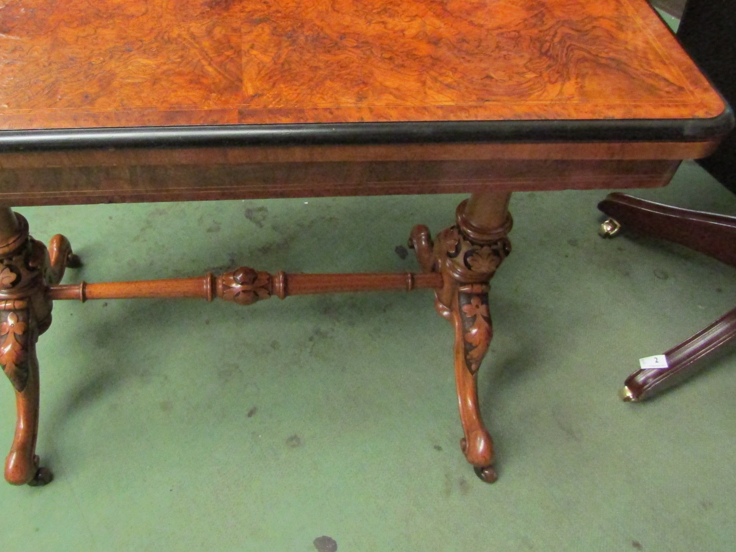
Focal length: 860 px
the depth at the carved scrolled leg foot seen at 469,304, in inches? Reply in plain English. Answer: The camera sees the carved scrolled leg foot seen at 469,304 at a depth of 43.1 inches.
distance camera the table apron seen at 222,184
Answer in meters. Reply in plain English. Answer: The table apron seen at 222,184 has a depth from the camera of 0.800 meters.
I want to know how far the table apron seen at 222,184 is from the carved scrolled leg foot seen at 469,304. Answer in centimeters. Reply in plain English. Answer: The Euclidean distance from the table apron seen at 222,184 to the carved scrolled leg foot seen at 469,304 measures 44.9 centimeters.
